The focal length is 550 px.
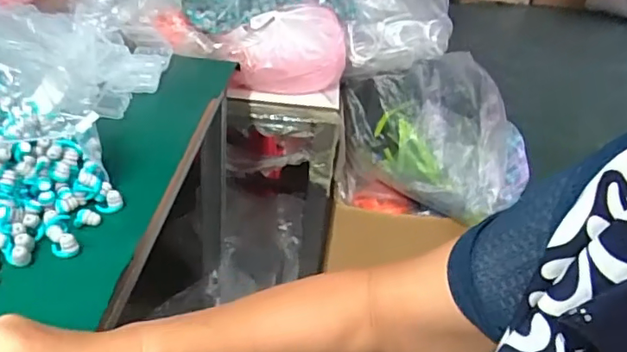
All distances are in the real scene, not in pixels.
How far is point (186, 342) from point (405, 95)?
0.753 m

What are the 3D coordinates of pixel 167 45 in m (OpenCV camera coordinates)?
(-0.234, -0.210, 0.874)

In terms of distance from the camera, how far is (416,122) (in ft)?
3.288

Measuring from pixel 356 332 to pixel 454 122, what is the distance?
29.24 inches

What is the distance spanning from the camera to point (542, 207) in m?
0.286

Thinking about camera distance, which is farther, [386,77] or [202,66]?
[386,77]

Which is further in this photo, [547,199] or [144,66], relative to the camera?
[144,66]

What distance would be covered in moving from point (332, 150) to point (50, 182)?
1.795ft

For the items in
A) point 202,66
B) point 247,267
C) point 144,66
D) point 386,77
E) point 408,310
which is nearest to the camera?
point 408,310

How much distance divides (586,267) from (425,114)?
2.547ft

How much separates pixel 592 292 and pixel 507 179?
914 millimetres

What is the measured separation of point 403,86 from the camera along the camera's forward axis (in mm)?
1012

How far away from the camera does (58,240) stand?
468mm

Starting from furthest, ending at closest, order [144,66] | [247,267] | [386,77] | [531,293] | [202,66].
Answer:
[247,267] → [386,77] → [202,66] → [144,66] → [531,293]

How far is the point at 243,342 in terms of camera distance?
0.367m

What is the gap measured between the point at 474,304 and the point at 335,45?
2.326 ft

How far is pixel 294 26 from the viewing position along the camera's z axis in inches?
35.69

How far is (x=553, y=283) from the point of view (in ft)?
0.869

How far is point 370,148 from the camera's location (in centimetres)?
106.7

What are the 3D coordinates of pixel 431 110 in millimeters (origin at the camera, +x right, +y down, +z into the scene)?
(217, -122, 1006)

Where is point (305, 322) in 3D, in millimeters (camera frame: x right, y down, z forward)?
(-6, 103, 386)

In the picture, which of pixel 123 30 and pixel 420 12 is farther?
pixel 420 12

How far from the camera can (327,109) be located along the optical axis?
36.56 inches
